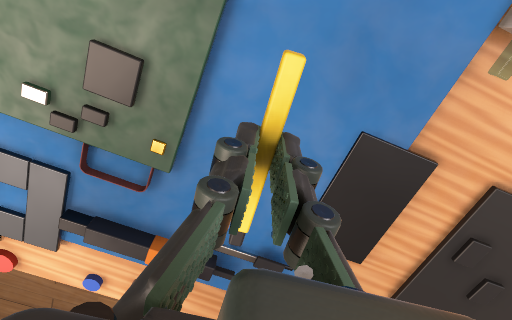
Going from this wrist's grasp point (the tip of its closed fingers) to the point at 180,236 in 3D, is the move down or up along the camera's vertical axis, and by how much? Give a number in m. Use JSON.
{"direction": "down", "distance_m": 0.024}

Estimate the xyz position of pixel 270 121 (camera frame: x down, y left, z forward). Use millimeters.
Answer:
(-22, -8, 170)

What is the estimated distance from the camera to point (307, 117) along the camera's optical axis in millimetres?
329

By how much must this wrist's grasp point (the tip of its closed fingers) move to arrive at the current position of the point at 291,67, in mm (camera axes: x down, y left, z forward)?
(-48, -13, -15)

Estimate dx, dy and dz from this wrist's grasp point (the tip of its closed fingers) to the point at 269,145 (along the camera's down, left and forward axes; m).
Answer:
(-0.008, -0.003, 0.005)

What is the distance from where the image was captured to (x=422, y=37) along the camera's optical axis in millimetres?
290

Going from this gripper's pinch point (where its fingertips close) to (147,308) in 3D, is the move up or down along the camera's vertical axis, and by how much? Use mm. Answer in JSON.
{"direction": "down", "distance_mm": 34}

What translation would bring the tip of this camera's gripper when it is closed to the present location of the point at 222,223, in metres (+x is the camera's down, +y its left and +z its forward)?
(0.024, 0.017, -0.059)

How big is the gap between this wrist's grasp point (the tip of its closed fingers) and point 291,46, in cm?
17.0

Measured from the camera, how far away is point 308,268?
0.119 feet

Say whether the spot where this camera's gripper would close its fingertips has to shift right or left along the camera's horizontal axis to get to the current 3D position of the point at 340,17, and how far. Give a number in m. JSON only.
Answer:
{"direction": "right", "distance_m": 0.074}

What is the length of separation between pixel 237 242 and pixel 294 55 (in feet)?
0.426

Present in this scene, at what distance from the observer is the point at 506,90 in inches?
12.50

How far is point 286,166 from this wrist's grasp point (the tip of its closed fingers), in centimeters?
2.9

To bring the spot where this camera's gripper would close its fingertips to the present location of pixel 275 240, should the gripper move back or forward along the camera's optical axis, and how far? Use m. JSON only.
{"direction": "back", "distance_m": 0.043}

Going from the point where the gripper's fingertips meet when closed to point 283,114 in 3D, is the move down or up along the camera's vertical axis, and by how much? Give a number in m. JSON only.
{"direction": "up", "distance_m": 0.025}

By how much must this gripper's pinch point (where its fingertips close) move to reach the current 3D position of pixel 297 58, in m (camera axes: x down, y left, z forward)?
(-0.052, -0.016, -0.018)

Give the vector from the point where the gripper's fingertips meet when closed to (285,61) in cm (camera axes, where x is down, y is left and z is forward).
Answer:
(-5.0, -1.0, -1.7)
